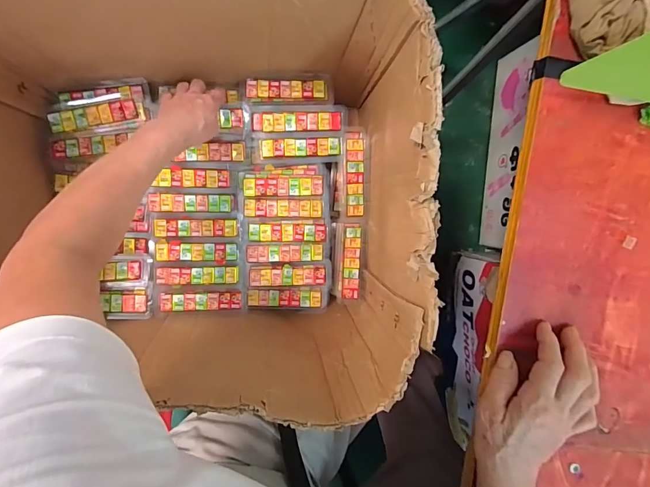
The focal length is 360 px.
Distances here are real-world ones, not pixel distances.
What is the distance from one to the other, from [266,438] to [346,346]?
0.155 meters

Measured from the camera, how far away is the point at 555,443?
0.332m

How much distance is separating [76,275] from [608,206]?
47.8 centimetres

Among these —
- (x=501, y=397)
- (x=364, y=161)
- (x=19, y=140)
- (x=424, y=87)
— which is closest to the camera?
(x=501, y=397)

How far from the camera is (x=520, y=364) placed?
1.118 ft

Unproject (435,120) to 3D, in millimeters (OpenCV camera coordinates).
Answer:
(107, -121, 358)

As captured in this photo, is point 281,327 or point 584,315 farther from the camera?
point 281,327

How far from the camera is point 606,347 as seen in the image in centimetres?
37.2

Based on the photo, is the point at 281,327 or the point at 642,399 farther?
the point at 281,327

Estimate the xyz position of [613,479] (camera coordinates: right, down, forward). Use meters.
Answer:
(0.291, 0.239, 0.391)

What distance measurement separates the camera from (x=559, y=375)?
1.062ft

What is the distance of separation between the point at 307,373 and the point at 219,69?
1.474 feet

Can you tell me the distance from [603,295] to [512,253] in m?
0.102

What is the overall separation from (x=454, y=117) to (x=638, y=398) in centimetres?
87.6

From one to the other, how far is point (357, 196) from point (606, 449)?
40.9cm

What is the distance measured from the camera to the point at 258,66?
516 mm

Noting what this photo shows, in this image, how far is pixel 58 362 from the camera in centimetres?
20.1

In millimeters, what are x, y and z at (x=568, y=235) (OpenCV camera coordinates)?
(224, -8, 351)

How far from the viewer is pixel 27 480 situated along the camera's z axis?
144 millimetres

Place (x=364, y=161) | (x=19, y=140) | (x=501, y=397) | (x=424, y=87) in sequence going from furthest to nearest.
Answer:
1. (x=364, y=161)
2. (x=19, y=140)
3. (x=424, y=87)
4. (x=501, y=397)

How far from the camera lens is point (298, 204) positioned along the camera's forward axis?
55.1 centimetres

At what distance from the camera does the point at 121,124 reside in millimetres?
499

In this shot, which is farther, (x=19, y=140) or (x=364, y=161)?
(x=364, y=161)
